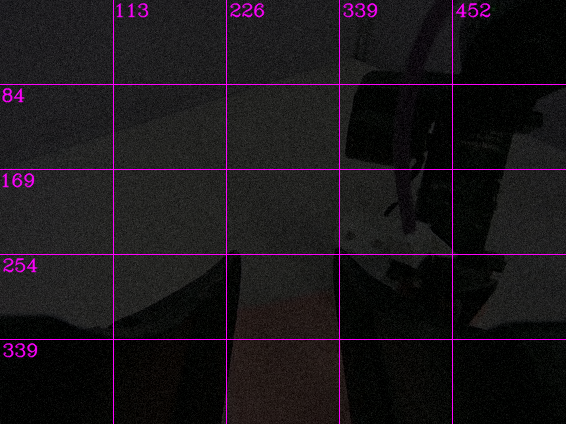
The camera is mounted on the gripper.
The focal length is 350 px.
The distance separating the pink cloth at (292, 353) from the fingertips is 20.5 cm.
